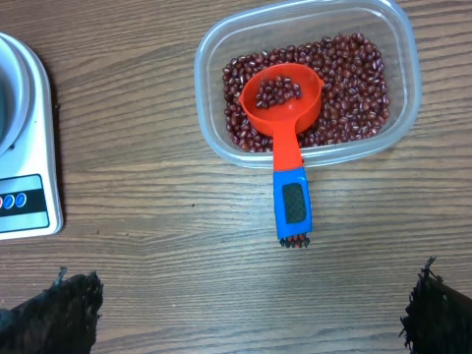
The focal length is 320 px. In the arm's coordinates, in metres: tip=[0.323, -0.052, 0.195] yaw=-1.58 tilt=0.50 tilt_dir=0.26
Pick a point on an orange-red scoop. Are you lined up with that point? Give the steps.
Orange-red scoop: at (281, 98)
Going straight down, the gripper lands at: (283, 240)
Offset right in the picture ≈ -0.007 m
Offset up in the picture ≈ 0.110 m
Picture right, in the arm's axes = (cos(yaw), sin(yaw)) = (cos(-1.58), sin(-1.58)) = (-0.009, -1.000)
Picture up, in the arm's axes = (-sin(yaw), cos(yaw)) = (1.000, -0.009)
Move = offset right × picture right + offset up × picture up = -0.007 × (-0.009, -1.000) + 0.110 × (1.000, -0.009) = (0.110, 0.006) m
New position = tip + move = (0.323, -0.052) + (0.110, 0.006) = (0.433, -0.046) m
Distance to move = √(0.110² + 0.006²) = 0.110 m
Lined up (within 0.02 m)? 0.110 ≥ 0.02, so no
